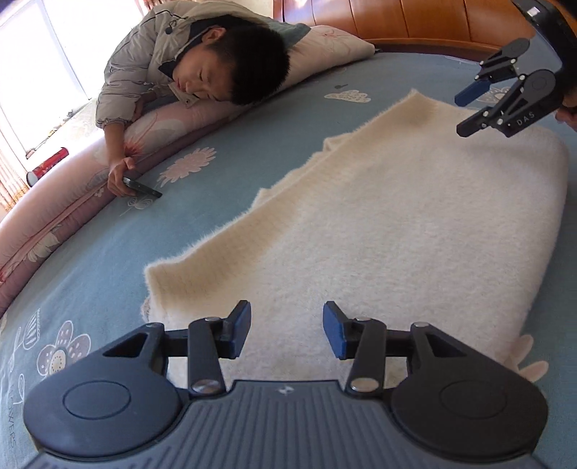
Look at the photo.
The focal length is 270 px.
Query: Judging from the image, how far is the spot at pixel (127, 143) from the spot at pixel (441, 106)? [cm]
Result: In the real scene, the spot at pixel (127, 143) and the spot at pixel (441, 106) are separated by 68.6 cm, point to point.
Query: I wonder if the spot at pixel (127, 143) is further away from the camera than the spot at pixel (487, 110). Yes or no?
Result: yes
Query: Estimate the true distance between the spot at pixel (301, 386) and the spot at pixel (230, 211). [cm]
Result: The real-world distance between the spot at pixel (301, 386) and the spot at pixel (230, 211) is approximately 31.8 cm.
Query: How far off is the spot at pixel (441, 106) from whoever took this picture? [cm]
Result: Judging by eye, the spot at pixel (441, 106) is 31.4 cm from the camera.
